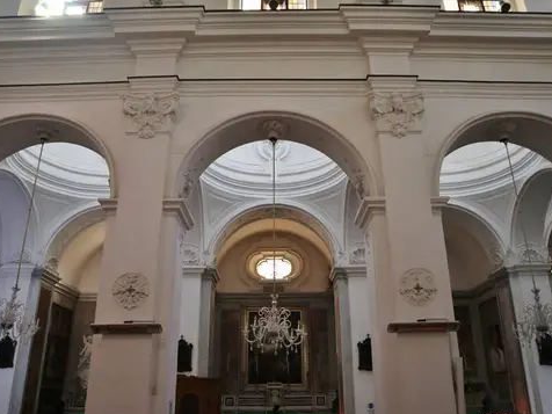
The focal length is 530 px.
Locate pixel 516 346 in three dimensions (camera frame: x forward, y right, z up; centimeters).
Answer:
(1159, 522, -302)

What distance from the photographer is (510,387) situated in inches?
474

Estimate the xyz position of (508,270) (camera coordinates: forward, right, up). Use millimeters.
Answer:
(11956, 5198, -1428)

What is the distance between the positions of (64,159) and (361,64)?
26.7 feet

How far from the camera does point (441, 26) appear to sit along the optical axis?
315 inches

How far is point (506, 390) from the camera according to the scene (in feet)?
43.4

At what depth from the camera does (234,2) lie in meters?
8.92

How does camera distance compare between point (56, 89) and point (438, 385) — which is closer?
point (438, 385)

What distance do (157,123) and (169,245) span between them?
1762 millimetres

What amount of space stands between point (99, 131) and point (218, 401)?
6159 millimetres

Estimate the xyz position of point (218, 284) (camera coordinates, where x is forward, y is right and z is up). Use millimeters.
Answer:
(16696, -1810, -2449)

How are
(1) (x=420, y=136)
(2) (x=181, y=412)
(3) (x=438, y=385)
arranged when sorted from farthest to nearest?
(2) (x=181, y=412)
(1) (x=420, y=136)
(3) (x=438, y=385)

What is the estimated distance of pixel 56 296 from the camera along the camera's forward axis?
13.8 metres

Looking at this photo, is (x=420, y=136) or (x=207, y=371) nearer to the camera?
(x=420, y=136)

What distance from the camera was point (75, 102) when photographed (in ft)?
25.7

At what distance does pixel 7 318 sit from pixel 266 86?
18.7 ft

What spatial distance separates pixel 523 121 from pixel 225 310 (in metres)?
10.9

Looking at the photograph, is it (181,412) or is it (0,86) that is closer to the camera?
(0,86)

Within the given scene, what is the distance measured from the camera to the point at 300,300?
16449 millimetres

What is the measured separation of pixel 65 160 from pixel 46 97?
5288 mm

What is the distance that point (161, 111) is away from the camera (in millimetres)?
7520

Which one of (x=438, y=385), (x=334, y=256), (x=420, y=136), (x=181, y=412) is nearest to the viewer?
(x=438, y=385)

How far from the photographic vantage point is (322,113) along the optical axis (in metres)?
7.68
